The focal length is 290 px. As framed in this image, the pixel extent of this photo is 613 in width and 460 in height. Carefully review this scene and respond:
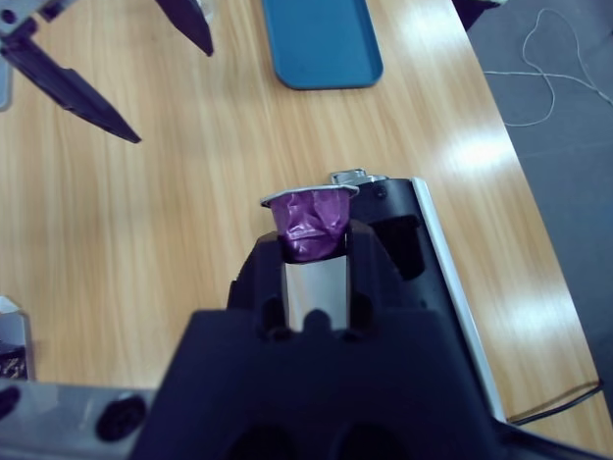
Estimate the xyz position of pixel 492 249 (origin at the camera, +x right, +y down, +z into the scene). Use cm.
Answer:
(27.0, 2.8, 41.2)

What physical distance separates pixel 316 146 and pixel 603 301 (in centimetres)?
166.0

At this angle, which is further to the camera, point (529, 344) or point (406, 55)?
point (406, 55)

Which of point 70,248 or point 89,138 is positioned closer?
point 70,248

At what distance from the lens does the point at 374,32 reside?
0.467 metres

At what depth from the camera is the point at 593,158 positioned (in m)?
1.452

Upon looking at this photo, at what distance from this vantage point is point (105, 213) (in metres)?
0.351

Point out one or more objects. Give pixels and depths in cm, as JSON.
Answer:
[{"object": "purple capsule", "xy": [309, 222], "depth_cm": 10.9}]

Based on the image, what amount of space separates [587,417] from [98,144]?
0.747 metres

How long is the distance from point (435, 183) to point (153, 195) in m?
0.384

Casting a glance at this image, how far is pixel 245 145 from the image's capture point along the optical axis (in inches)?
15.70

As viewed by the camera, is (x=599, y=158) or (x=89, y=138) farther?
(x=599, y=158)

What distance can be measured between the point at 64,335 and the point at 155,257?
0.399ft

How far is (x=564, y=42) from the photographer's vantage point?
1.640m

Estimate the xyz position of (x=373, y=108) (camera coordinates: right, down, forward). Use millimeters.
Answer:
(100, -183, 443)

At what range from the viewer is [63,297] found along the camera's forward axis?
32.2 centimetres

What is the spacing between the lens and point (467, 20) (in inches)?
51.93

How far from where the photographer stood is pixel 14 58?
0.148 meters
